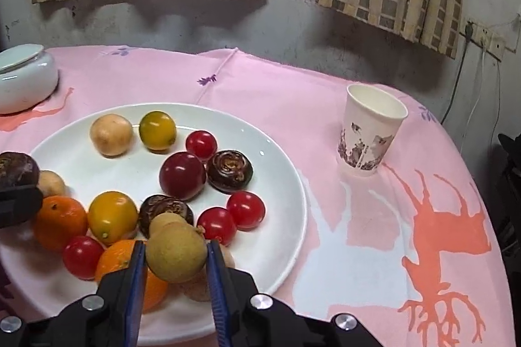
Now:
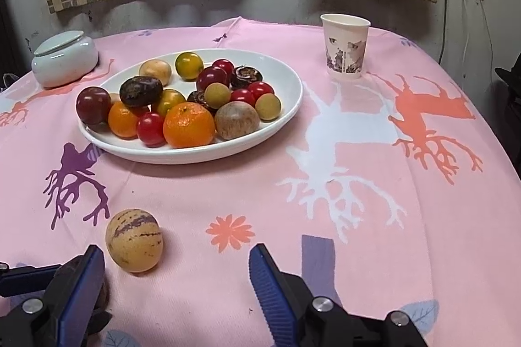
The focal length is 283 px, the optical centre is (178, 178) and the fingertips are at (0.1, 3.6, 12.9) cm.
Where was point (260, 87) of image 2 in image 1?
[246, 201]
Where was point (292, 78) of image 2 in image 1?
[292, 181]
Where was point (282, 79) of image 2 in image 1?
[278, 182]
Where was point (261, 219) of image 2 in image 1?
out of view
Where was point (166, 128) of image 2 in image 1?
[100, 272]
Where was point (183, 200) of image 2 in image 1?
out of view
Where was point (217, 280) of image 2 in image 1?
out of view
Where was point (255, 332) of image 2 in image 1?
out of view
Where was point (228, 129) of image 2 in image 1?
[187, 289]
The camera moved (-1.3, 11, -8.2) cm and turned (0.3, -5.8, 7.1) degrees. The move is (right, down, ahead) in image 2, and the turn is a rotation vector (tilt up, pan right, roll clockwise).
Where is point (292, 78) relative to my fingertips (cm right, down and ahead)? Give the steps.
Same point in image 1: (292, 181)
Lens distortion: too large to triangulate
Depth by eye ≈ 29.0 cm
Right of the camera ≈ 13.1 cm
Down from the camera ≈ -11.5 cm
Offset = (right, down, depth) − fingertips = (13.1, -11.5, 29.0) − (0.1, 3.6, 12.9) = (13.0, -15.1, 16.1) cm
If I closed now, would that point be between the fingertips? no
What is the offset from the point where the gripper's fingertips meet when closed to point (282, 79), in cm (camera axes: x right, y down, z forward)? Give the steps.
Same point in image 1: (278, 182)
Lens distortion: too large to triangulate
Depth by eye ≈ 30.7 cm
Right of the camera ≈ 12.5 cm
Down from the camera ≈ -11.8 cm
Offset = (right, down, depth) − fingertips = (12.5, -11.8, 30.7) − (0.1, 3.6, 12.9) = (12.4, -15.4, 17.8) cm
If I closed now, would that point be between the fingertips? no
